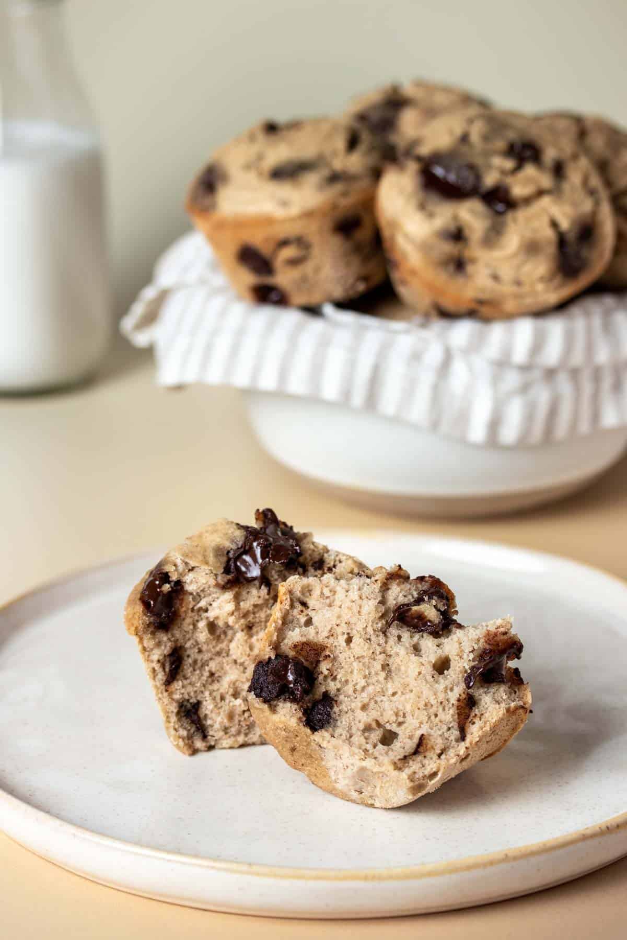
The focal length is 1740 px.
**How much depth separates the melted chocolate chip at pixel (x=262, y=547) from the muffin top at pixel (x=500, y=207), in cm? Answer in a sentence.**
Depth difference is 11.2 centimeters.

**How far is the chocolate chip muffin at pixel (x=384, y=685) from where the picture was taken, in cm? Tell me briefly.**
Approximately 42.7 centimeters.

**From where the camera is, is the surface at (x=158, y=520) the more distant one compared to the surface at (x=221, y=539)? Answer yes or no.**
yes

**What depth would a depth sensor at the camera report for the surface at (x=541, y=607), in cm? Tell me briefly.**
About 50.9 centimeters from the camera.

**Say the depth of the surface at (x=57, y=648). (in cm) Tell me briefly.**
Roughly 48.9 centimeters.

